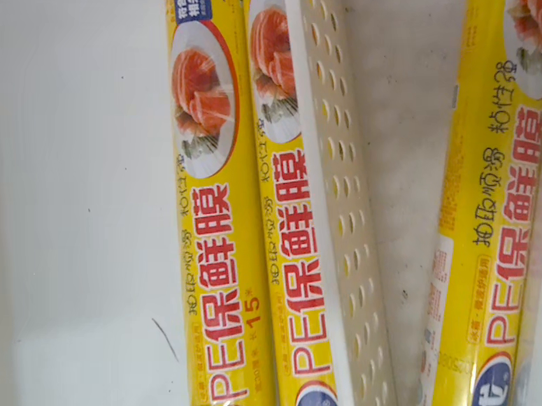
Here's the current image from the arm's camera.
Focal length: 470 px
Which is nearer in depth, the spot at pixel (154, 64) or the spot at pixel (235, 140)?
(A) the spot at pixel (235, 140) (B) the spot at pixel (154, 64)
A
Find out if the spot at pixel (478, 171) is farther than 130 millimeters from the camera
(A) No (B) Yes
B
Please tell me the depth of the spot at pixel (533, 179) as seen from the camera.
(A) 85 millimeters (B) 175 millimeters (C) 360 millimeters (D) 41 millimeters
B
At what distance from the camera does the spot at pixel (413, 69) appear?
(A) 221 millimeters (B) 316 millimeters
A
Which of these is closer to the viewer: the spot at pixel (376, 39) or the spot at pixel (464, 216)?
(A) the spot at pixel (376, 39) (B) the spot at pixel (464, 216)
B
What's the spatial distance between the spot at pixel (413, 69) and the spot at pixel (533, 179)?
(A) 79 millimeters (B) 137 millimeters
A
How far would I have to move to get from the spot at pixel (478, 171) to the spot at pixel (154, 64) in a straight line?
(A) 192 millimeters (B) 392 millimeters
A
